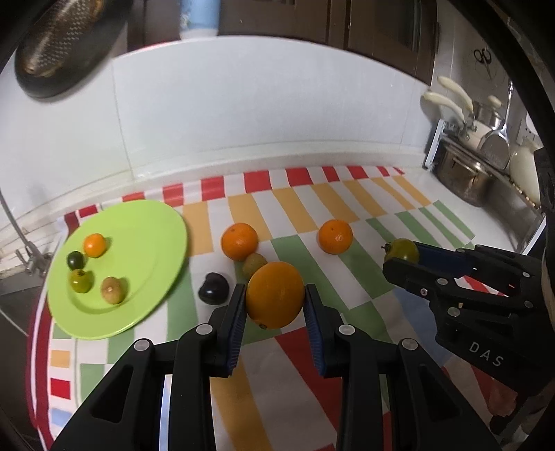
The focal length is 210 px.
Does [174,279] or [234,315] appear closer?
[234,315]

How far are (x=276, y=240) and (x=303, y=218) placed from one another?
0.188ft

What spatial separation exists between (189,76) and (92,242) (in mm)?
255

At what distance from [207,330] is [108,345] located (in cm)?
16.6

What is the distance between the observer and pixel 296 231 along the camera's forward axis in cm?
27.0

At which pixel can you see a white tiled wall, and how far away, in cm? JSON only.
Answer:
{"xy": [264, 111], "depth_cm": 29.5}

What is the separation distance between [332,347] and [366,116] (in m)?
0.437

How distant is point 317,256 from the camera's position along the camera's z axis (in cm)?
24.1

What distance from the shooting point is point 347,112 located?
0.340 metres

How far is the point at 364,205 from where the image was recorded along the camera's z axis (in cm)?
32.4

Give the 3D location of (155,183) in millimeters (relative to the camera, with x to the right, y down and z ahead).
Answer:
(-187, -83, 290)

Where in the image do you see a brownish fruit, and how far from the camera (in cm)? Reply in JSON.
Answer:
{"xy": [113, 290], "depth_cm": 16.4}

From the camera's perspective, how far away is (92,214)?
258mm

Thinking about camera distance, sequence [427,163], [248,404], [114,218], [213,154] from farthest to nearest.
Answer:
[427,163]
[213,154]
[114,218]
[248,404]

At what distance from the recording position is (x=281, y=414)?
120mm

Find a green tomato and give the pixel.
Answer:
(80, 281)

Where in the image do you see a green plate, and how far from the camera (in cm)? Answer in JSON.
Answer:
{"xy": [149, 236], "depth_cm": 24.0}

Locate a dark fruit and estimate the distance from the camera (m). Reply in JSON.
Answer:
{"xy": [212, 289], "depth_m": 0.178}

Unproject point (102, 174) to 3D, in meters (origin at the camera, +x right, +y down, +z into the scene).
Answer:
(-0.280, -0.099, 0.250)

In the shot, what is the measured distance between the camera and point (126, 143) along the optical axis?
9.52 inches

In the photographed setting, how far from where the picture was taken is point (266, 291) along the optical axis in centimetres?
9.8

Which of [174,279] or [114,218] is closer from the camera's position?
[174,279]
